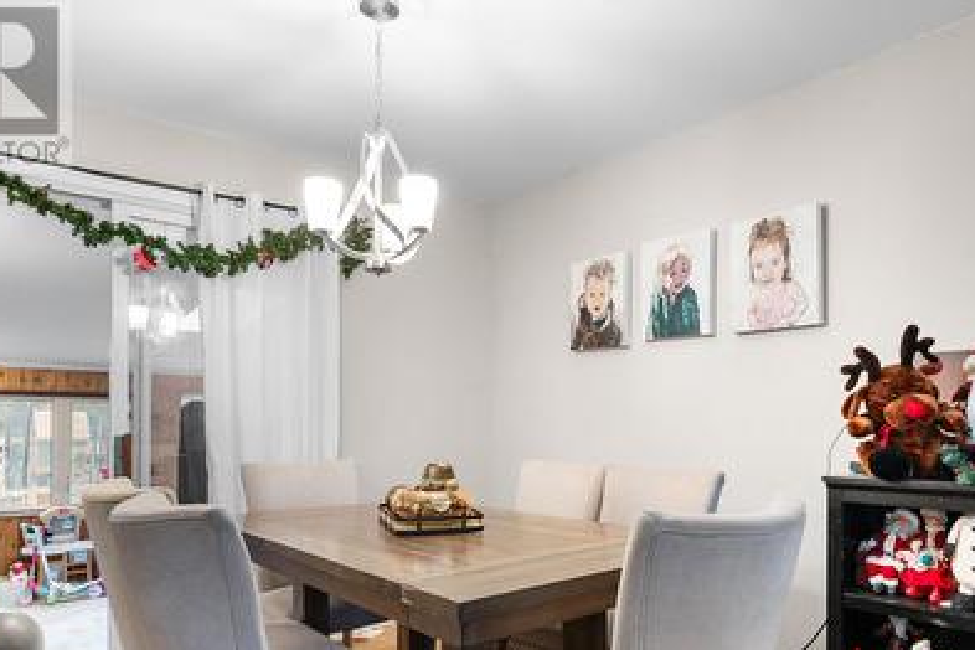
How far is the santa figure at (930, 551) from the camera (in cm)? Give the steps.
Edges: (929, 509), (929, 603)
Actual span ≈ 28.5 cm
Span in the image = 603 − 509 = 94 px
Focal length ≈ 680 px
Depth = focal length × actual span ÷ span in the image = 680 × 28.5 ÷ 94 = 206.2 cm
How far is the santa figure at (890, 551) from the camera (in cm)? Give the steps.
Edges: (903, 508), (871, 591)
Actual span ≈ 28.1 cm
Span in the image = √((903 − 871)² + (591 − 508)²) = 89 px
Depth = focal length × actual span ÷ span in the image = 680 × 28.1 ÷ 89 = 214.7 cm
